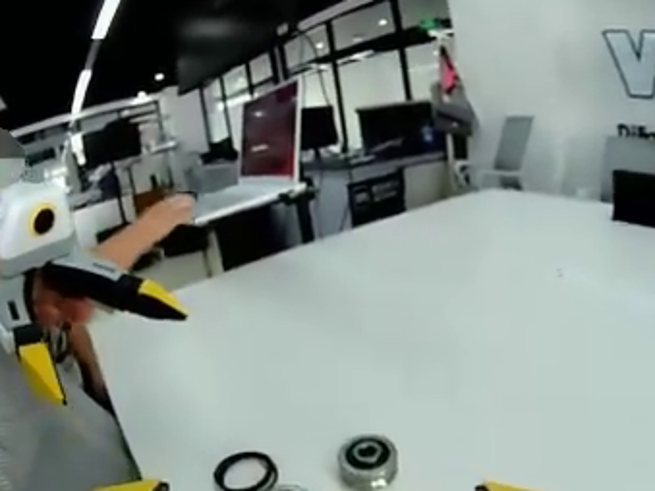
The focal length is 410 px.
How far away does point 312,238 sit from the point where this was shot? No need to be exact. Write numbers in words.
Answer:
one hundred five centimetres
Need depth of point 555,258 from the camera. No need to be exact. Write numbers in words.
Answer:
sixty-two centimetres
Find the difference in distance from the camera, point 439,31 versus point 362,248. No need to be exact. Write numbers in words.
Answer:
two hundred forty-nine centimetres
Please report the distance between the lens and point 113,41. No need to be exact. Write numbers in words.
Answer:
three hundred fifty-five centimetres
How much distance lies between point 45,147 and point 312,238, point to point? No need to be exact. Write numbers in words.
Answer:
four hundred eighty-four centimetres
Is point 45,147 set back farther from the camera than point 418,461? Return a boolean.
Answer:
true
